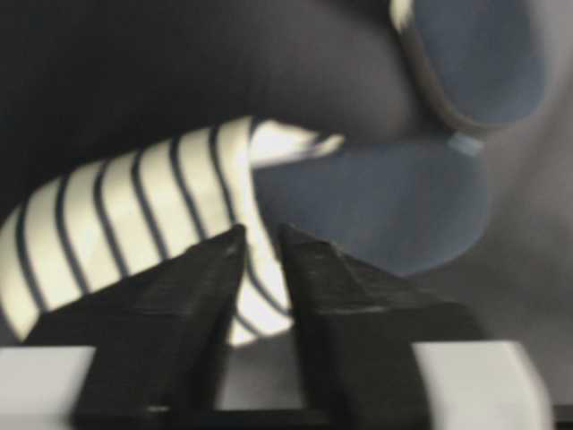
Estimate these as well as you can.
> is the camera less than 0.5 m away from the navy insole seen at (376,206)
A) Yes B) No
A
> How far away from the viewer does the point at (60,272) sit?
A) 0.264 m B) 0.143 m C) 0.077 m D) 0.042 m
A
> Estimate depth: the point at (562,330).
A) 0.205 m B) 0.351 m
B
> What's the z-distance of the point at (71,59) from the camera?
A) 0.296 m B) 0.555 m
A
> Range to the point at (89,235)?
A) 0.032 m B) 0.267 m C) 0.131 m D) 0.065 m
B
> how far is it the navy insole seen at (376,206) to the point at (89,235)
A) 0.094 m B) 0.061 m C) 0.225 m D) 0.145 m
D
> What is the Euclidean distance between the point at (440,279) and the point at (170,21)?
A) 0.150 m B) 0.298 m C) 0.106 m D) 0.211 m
D
